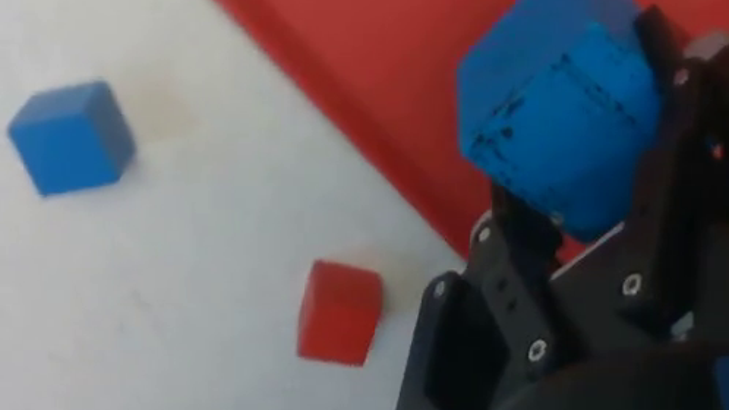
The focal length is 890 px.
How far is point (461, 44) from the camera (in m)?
0.33
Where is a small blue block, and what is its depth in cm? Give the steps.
Location: (69, 135)
Opposite edges: (19, 150), (128, 126)
Size in the image = √((128 - 19)² + (150 - 126)²) = 112 px
Physical size ≈ 3.8 cm
Distance = focal length × physical size / size in the image = 890 × 3.8 / 112 = 30.2 cm
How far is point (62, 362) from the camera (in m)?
0.39
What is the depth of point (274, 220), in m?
0.36
